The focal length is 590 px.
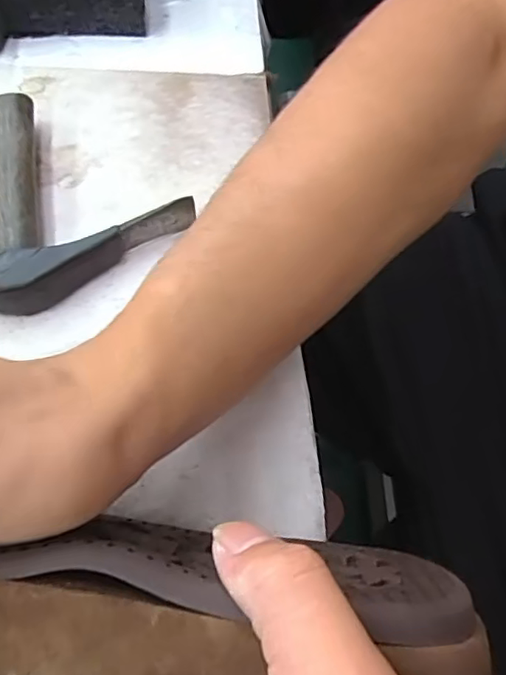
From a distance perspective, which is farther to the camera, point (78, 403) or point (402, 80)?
point (402, 80)

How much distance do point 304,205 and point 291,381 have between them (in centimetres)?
8.8

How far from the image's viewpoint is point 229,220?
0.22m

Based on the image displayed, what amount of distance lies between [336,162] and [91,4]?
23.8cm

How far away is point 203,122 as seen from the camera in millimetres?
349

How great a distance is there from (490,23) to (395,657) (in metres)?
0.24

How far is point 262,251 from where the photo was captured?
0.22 metres

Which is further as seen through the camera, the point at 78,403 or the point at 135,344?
the point at 135,344

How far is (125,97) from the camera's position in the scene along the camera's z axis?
1.166ft

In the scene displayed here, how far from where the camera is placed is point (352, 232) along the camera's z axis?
0.24 metres

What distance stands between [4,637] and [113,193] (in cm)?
23.2

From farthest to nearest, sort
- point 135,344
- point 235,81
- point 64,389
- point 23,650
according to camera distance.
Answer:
point 235,81 > point 135,344 > point 64,389 > point 23,650

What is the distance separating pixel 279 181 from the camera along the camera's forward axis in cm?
23.0

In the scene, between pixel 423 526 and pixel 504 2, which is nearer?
pixel 504 2

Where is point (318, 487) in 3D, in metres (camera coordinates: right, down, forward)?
(0.028, 0.065, 0.256)

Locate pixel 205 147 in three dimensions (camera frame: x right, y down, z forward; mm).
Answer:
(-28, -109, 339)

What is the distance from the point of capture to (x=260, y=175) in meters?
0.23

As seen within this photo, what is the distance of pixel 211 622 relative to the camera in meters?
0.16

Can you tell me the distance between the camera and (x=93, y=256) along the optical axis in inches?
11.10

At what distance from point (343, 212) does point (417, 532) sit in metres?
0.30

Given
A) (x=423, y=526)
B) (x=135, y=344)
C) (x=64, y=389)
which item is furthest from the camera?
(x=423, y=526)

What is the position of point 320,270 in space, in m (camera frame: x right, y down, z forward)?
(0.026, -0.026, 0.232)
